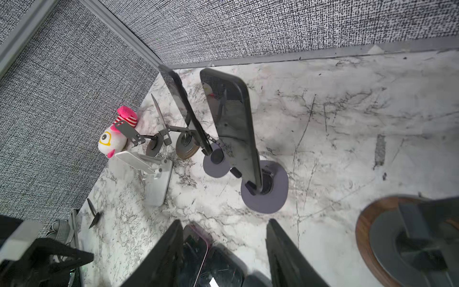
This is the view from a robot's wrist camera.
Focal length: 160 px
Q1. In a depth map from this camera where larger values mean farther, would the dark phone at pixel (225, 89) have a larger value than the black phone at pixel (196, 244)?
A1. no

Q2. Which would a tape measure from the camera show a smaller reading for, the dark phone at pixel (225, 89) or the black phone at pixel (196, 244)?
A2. the dark phone

